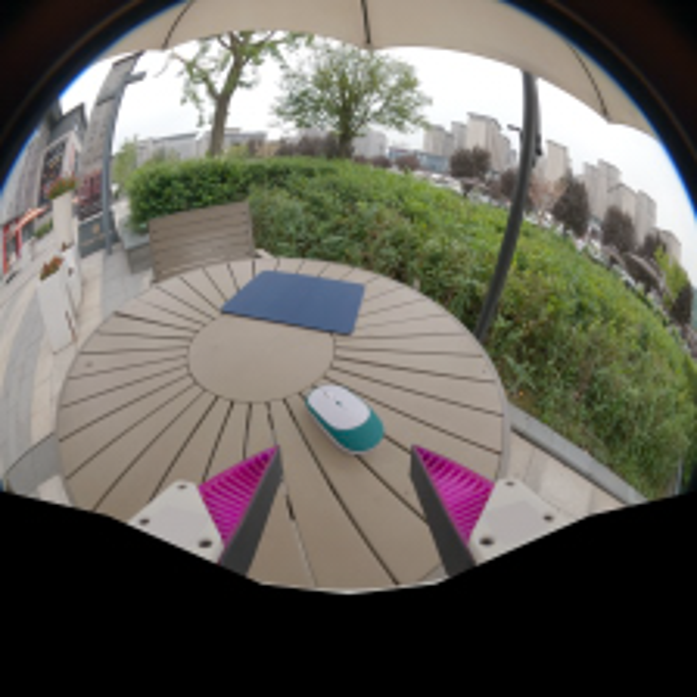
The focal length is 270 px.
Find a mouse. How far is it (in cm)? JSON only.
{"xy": [343, 418], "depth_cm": 29.0}
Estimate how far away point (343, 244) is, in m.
2.12
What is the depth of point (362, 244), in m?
2.00
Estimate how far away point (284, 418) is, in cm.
31.2
